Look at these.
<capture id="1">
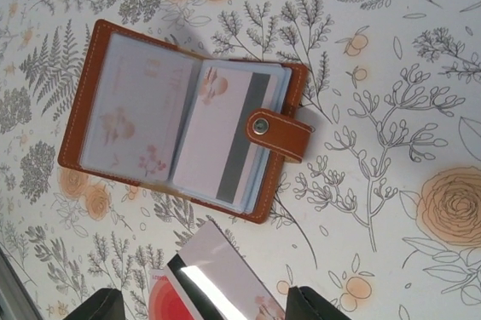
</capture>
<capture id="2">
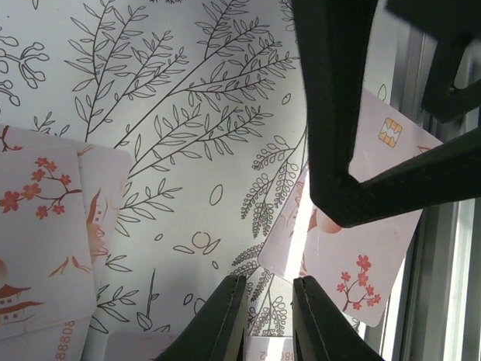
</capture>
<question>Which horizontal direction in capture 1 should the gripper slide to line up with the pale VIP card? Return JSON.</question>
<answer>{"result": "left"}</answer>
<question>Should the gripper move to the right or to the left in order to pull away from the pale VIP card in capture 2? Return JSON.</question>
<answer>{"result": "right"}</answer>
